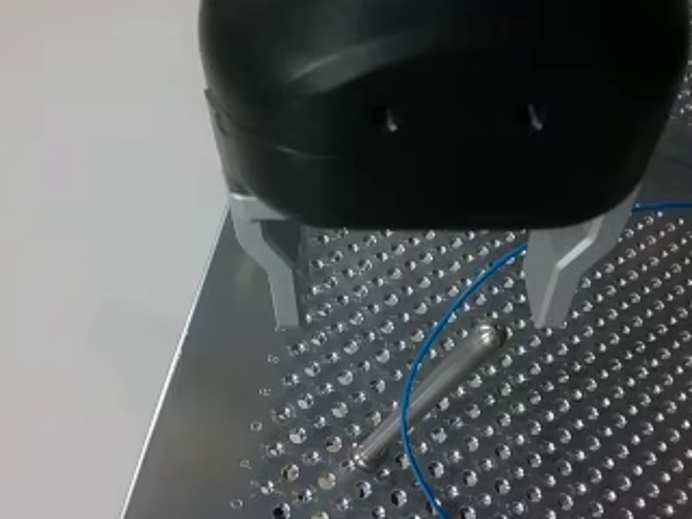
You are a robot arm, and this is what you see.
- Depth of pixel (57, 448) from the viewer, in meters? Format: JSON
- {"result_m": 0.32}
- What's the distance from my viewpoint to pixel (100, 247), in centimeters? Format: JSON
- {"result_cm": 38}
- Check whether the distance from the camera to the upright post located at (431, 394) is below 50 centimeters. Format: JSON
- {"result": true}
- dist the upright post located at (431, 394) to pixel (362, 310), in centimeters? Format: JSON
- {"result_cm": 14}
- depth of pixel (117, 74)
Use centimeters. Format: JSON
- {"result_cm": 45}
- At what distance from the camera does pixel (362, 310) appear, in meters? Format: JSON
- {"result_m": 0.40}
